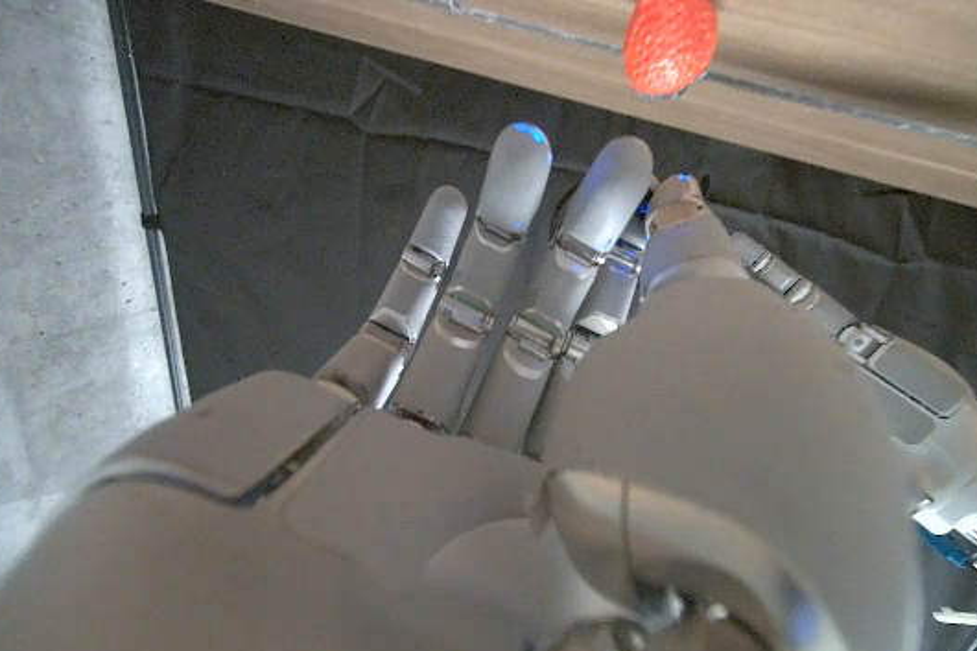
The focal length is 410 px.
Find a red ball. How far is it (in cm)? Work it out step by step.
Pixel: (668, 43)
Edge pixels: (623, 49), (716, 49)
Span in the image = 716 − 623 = 93 px
True span ≈ 4.3 cm
Depth = focal length × true span / span in the image = 410 × 4.3 / 93 = 19.0 cm
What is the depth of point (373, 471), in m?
0.064
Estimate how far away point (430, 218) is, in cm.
14.1
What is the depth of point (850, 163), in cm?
46.7
